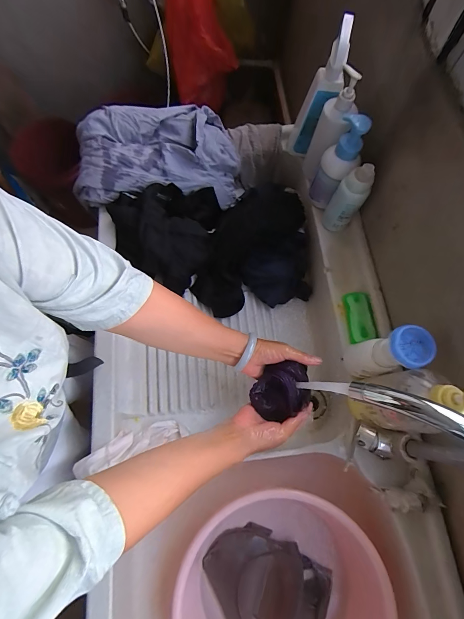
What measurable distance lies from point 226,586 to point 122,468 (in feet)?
1.394

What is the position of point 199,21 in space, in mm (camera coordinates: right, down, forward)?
(-108, -946, 1007)

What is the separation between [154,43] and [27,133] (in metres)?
0.716

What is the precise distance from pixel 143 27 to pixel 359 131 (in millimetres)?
1044

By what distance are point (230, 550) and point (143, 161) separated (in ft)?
2.692

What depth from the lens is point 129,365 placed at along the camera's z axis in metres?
0.608

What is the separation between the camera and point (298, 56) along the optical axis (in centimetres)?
123.2

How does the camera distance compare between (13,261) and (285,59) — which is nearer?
(13,261)

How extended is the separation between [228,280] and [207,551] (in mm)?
551

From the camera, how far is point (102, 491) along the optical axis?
334 mm

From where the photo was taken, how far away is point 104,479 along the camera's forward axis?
1.151 feet

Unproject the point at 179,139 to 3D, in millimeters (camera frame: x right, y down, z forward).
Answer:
(-118, -379, 682)

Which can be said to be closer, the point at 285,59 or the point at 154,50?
the point at 154,50

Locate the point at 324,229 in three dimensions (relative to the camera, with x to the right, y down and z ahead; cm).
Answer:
(21.1, -18.3, 69.9)

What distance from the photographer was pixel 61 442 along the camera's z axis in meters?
0.552

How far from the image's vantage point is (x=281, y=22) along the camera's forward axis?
1.182 metres

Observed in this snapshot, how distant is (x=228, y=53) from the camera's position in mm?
1074

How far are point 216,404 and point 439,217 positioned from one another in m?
0.515

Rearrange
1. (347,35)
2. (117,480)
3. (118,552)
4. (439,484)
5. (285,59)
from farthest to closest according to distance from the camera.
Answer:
(285,59) → (347,35) → (439,484) → (117,480) → (118,552)

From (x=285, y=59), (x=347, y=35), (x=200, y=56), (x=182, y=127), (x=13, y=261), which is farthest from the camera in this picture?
(x=285, y=59)

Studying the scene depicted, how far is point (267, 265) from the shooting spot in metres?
0.678

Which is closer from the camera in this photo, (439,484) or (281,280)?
(439,484)

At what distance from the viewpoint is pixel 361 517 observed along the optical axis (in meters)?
0.586
